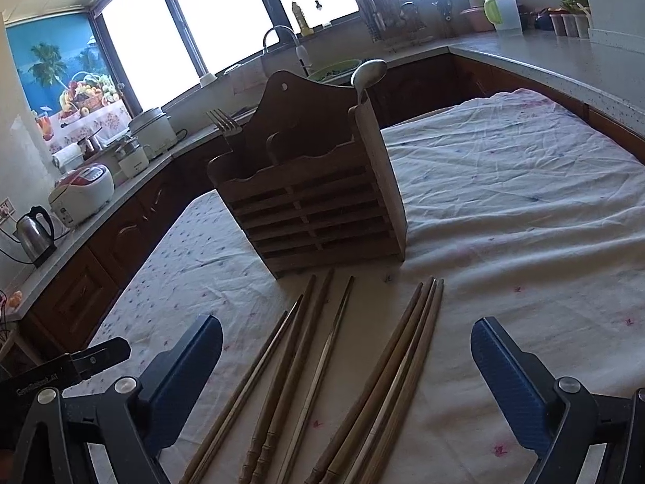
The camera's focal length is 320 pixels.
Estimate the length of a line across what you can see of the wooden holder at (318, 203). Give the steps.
Real size ≈ 18.8 cm
Edge pixels: (291, 71), (316, 266)
Apparent size = √((316 − 291)² + (266 − 71)²) = 197 px
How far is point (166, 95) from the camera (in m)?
2.017
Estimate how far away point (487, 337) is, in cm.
9.6
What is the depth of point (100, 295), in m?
0.930
